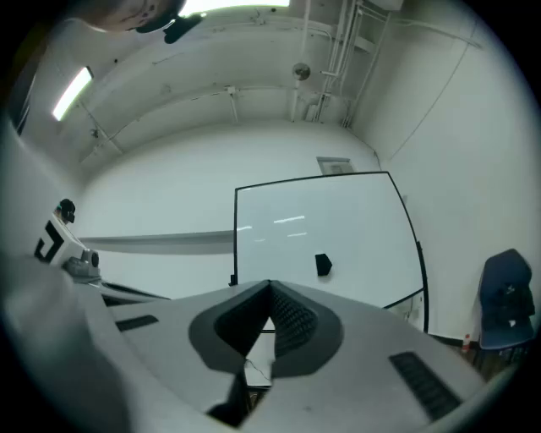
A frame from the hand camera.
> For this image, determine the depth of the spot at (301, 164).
Close to 125.1 cm.
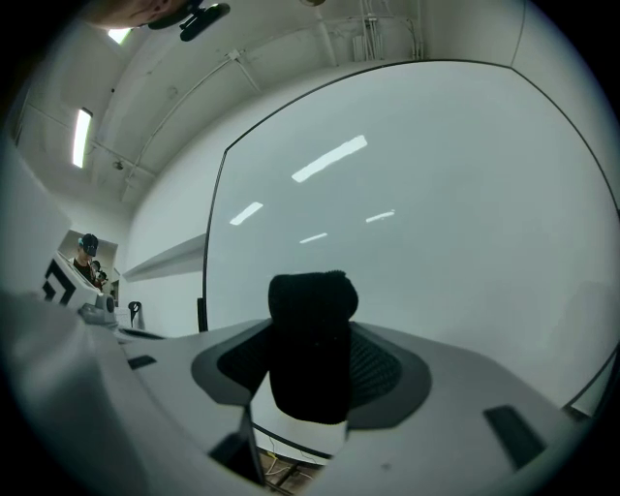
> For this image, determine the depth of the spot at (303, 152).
Close to 26.3 cm.
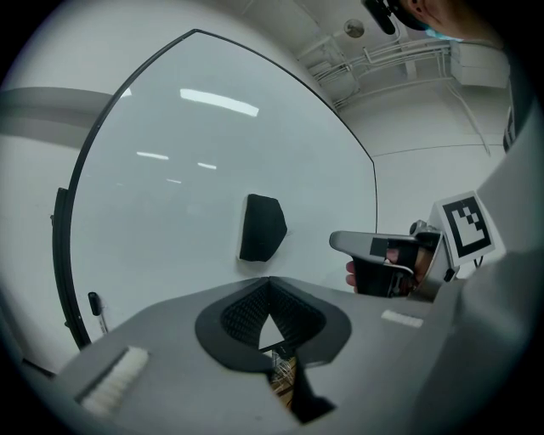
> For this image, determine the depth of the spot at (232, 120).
Close to 21.5 cm.
